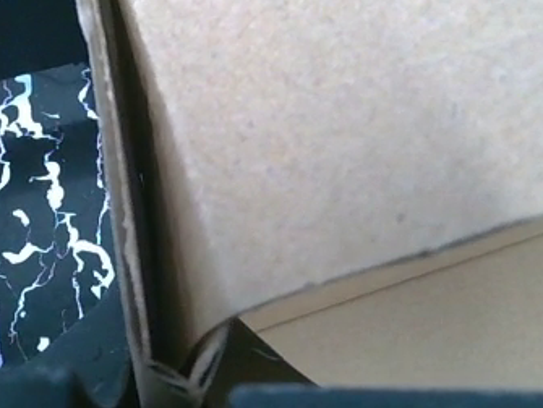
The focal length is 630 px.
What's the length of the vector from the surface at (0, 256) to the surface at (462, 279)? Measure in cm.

Around 20.2 centimeters.

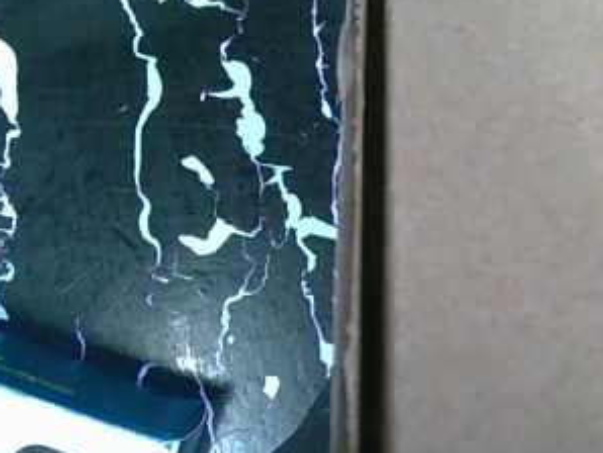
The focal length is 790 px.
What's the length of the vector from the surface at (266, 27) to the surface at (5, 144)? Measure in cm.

Around 8.5 centimeters.

